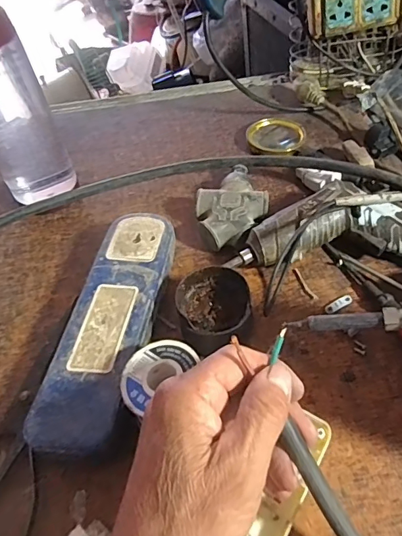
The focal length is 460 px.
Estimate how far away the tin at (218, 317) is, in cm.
36.5
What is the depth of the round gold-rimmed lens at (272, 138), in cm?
53.0
